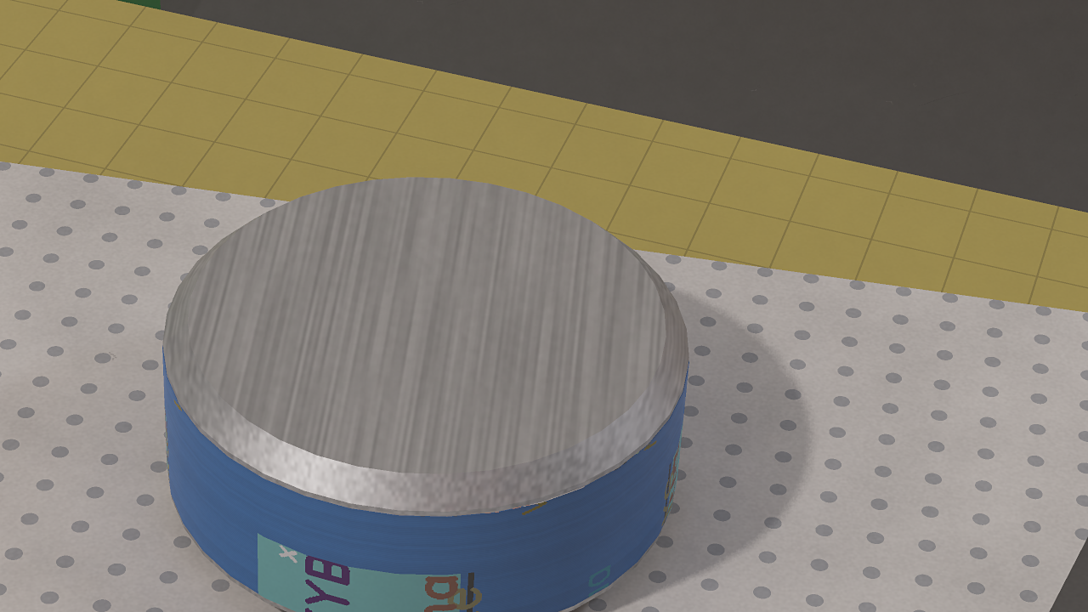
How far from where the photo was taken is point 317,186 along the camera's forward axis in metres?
0.566

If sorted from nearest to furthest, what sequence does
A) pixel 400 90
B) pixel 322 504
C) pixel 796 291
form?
pixel 322 504 < pixel 796 291 < pixel 400 90

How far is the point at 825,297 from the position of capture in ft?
1.786

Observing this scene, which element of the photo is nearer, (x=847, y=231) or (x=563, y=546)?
(x=563, y=546)

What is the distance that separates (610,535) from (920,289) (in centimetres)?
10.8

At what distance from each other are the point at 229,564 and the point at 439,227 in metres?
0.069

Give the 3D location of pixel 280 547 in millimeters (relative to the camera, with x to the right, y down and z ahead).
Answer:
(-41, 37, 459)

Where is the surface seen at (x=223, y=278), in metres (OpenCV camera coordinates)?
(-0.052, -0.004, 0.483)

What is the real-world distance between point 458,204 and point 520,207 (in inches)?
0.41

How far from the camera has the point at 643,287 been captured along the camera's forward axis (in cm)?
48.6

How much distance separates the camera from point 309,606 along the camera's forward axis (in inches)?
18.24

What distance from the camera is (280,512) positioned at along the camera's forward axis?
454mm

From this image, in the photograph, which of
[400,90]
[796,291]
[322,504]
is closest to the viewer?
[322,504]

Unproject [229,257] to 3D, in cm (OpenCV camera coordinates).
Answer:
(-5.2, -0.8, 48.7)

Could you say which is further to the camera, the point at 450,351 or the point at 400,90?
the point at 400,90

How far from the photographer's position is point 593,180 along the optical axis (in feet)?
1.878

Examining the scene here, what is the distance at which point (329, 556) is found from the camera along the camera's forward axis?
0.455 metres

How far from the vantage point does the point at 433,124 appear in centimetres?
58.5

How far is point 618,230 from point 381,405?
112mm

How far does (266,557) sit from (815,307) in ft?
0.422

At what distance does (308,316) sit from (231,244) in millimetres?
23

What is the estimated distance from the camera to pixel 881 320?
0.540 meters
